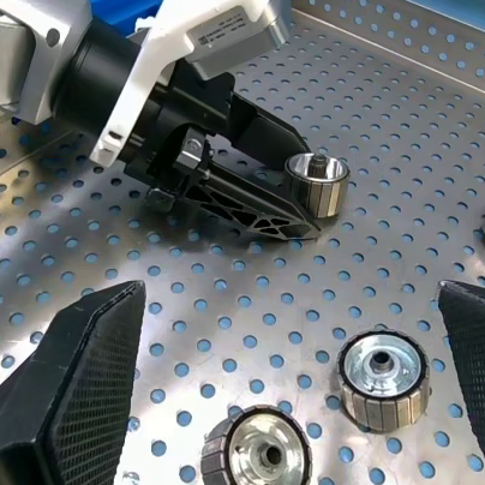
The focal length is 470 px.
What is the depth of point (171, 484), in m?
0.18
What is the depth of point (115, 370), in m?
0.08
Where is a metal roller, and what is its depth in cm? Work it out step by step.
Position in the image: (383, 365)
Endpoints: (381, 331), (387, 432)
Apparent span = √((387 - 381)² + (432 - 331)²) = 101 px
Physical span ≈ 4.0 cm
Distance = focal length · physical span / apparent span = 470 · 4.0 / 101 = 18.6 cm
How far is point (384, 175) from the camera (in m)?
0.29
